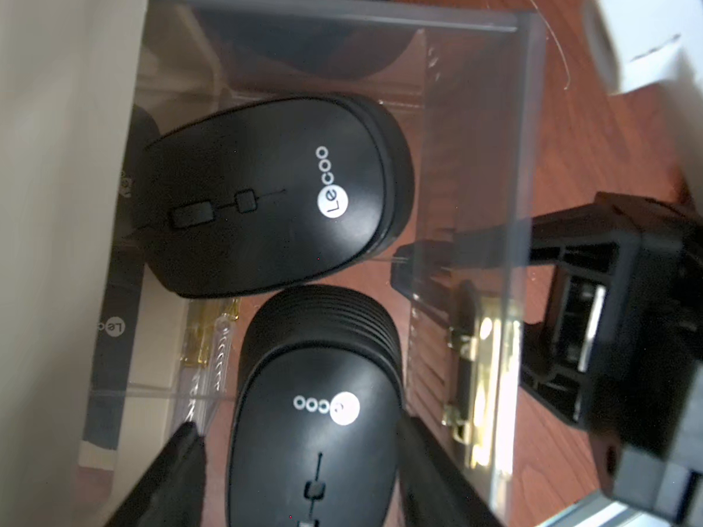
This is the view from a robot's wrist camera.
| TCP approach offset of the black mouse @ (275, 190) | 2.1 inches |
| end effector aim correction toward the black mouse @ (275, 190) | 0.4 inches to the left, then 1.4 inches up |
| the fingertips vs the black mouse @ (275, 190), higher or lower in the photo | lower |
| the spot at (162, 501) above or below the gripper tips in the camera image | below |
